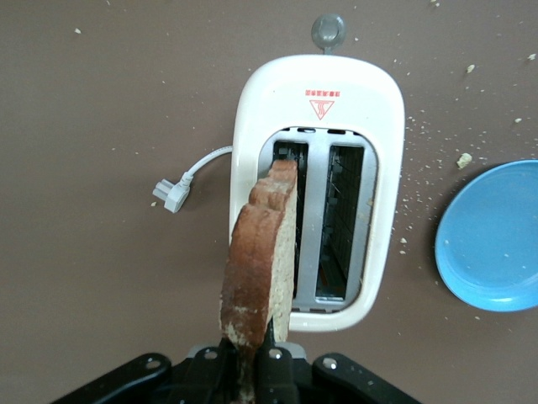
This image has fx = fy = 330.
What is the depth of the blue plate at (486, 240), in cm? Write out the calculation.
Real size ≈ 17.9 cm
Edge pixels: (486, 172), (486, 309)
Size in pixels = 309 − 172 = 137 px
Distance = focal length × real size ÷ size in pixels = 330 × 17.9 ÷ 137 = 43.1 cm
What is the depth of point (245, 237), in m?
0.125
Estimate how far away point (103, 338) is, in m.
0.468
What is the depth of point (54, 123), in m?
0.387
